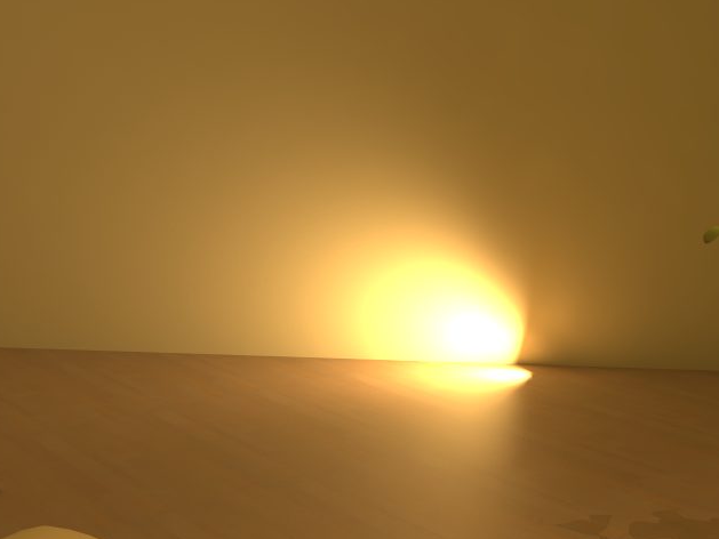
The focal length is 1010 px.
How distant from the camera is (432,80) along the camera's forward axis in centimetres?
381

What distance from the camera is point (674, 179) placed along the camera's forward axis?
12.3 feet

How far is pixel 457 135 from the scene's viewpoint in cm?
383

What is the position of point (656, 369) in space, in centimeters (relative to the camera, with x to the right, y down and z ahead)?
(115, 39, 386)

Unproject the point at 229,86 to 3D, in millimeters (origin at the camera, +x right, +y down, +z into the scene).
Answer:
(-491, -692, 3905)

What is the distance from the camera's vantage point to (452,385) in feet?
11.9

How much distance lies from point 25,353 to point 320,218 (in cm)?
130

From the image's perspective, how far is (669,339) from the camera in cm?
385

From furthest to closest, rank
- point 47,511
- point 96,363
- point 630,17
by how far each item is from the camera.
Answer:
point 96,363 > point 630,17 > point 47,511

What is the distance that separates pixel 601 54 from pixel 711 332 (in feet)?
3.72

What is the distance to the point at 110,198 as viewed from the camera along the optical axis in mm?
4031

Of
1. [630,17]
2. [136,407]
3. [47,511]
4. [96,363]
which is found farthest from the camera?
[96,363]

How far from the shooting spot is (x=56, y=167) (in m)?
4.04

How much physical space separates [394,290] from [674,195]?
3.66ft

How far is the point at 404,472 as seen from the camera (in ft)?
9.04

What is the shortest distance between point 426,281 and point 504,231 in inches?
14.0

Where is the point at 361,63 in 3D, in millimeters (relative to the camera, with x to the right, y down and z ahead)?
(10, -767, 3830)

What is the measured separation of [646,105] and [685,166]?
0.27 metres

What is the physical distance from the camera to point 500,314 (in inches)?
154

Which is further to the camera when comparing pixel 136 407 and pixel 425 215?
pixel 425 215

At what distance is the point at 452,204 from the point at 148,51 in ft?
4.22

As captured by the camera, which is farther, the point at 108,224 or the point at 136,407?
the point at 108,224

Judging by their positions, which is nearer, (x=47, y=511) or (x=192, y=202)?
(x=47, y=511)
